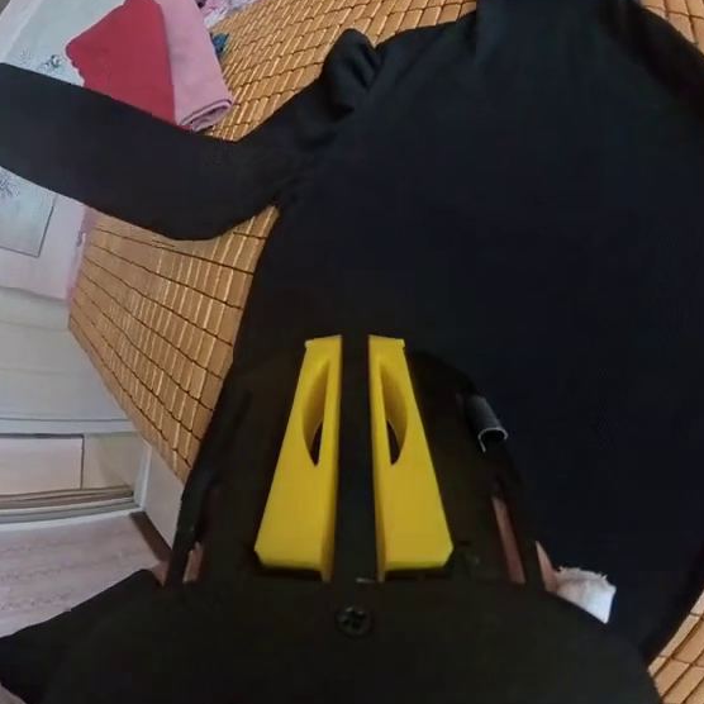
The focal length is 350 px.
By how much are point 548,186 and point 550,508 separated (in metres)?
0.20

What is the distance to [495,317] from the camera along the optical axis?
21.3 cm

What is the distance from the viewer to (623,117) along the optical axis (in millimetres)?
166

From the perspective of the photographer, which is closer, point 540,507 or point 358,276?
point 540,507

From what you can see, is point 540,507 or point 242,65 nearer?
point 540,507

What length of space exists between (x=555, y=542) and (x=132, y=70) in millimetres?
706

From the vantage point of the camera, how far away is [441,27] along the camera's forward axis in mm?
239

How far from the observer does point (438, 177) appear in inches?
9.40

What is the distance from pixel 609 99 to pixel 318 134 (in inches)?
9.81

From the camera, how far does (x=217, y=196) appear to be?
12.08 inches

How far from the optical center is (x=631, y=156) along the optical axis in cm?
16.5

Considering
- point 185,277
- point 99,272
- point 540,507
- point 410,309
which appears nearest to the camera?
point 540,507

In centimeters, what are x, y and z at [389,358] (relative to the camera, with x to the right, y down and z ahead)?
(1.1, 0.2, 10.6)

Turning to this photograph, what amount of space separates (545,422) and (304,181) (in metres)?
0.28

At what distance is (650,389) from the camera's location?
16.0cm

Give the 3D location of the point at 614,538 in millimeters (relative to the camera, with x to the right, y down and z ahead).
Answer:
(157, 113, 161)

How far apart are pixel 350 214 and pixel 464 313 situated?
12.6 centimetres

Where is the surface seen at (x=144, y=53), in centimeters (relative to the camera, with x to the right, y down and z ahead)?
(-29.9, -42.1, 34.5)

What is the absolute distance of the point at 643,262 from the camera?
16.4 cm

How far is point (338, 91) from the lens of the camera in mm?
272

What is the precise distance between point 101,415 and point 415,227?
1416mm

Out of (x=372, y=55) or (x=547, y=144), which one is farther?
(x=372, y=55)

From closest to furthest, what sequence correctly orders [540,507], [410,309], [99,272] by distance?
[540,507]
[410,309]
[99,272]
